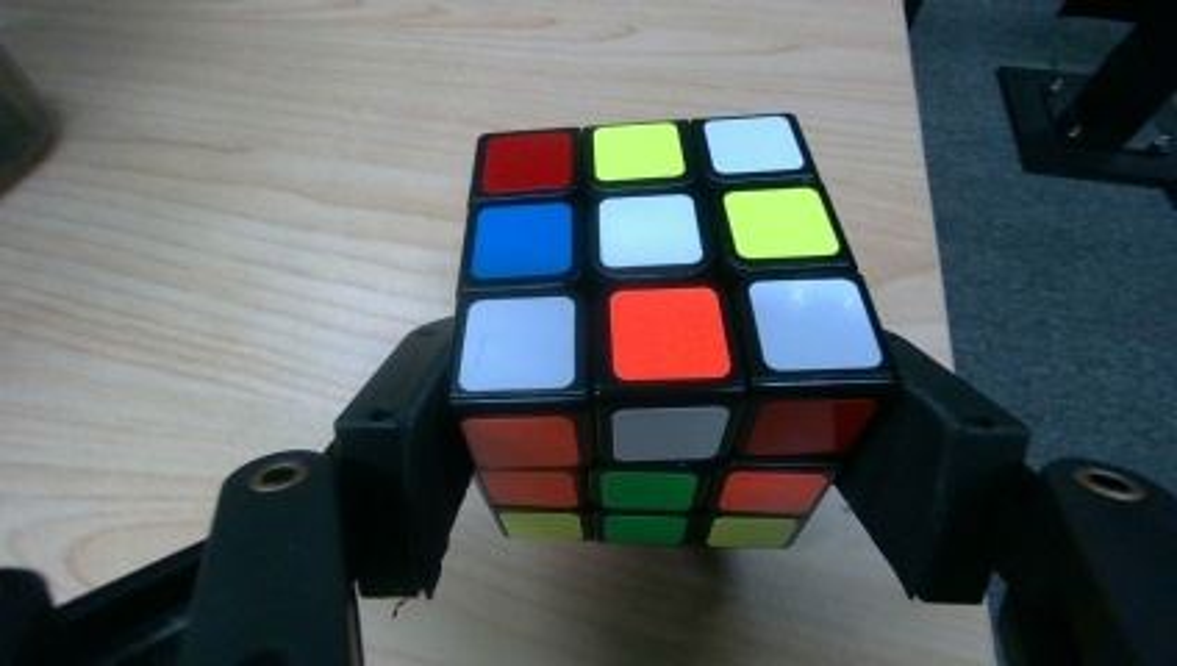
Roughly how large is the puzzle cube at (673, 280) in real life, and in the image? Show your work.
True size ~ 6.9 cm
Opposite edges: (673, 123), (673, 545)
Apparent size = 545 - 123 = 422 px
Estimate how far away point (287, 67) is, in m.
0.23
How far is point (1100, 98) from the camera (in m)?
1.04
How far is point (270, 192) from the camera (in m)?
0.19
